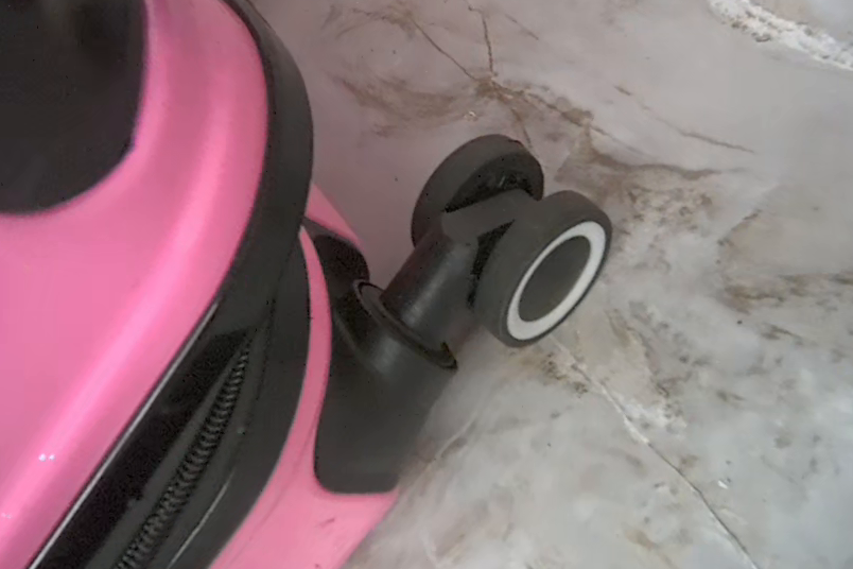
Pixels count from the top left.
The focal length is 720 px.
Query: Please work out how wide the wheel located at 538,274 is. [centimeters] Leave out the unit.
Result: 5.1
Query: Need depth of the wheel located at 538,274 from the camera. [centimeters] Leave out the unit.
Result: 23.1
